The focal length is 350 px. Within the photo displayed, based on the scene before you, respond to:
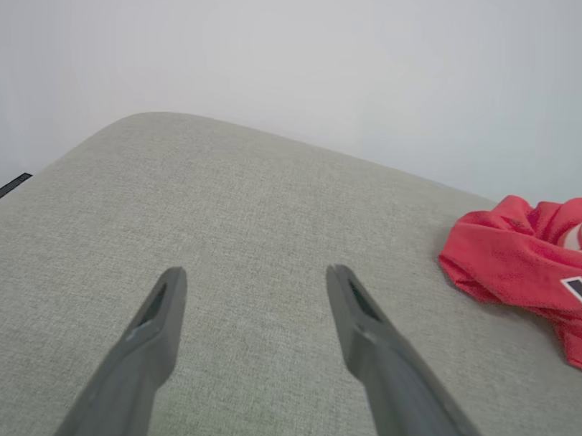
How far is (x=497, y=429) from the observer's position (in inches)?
7.91

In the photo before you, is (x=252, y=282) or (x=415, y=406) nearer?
(x=415, y=406)

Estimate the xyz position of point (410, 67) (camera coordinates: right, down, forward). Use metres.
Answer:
(0.167, -0.212, 0.509)

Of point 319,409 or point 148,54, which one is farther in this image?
point 148,54

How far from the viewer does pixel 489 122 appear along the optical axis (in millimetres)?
540

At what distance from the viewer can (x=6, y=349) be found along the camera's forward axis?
0.172 meters

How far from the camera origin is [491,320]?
26.1 centimetres

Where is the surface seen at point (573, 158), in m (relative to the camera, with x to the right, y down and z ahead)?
(0.427, -0.090, 0.557)

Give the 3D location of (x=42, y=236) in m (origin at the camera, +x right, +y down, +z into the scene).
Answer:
(-0.180, 0.013, 0.237)

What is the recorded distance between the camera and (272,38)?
1.666 feet

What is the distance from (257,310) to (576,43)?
21.38 inches

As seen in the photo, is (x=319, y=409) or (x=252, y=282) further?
(x=252, y=282)

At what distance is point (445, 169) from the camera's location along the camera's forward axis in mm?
589

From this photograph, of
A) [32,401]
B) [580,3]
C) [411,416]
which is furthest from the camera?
[580,3]

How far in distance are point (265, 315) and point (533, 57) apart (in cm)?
50.9

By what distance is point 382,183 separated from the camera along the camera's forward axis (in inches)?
15.33

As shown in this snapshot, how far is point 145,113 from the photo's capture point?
17.18 inches

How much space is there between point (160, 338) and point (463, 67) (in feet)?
1.822

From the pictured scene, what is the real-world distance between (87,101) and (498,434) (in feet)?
2.325

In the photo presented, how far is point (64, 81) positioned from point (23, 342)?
57.1 centimetres

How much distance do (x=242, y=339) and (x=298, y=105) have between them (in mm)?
436

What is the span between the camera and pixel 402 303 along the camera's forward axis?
0.253m

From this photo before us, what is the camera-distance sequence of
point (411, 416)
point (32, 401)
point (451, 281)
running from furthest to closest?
point (451, 281) → point (32, 401) → point (411, 416)
